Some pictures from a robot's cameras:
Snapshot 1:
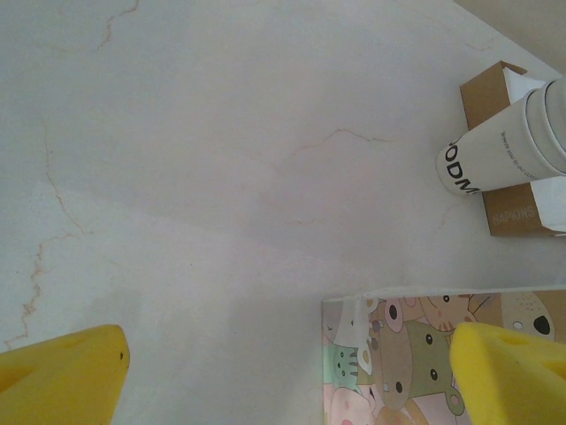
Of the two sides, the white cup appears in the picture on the right.
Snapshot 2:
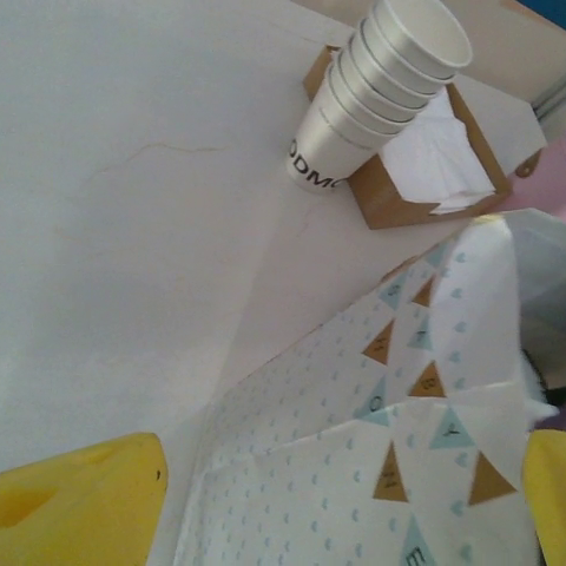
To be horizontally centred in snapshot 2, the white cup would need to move left.
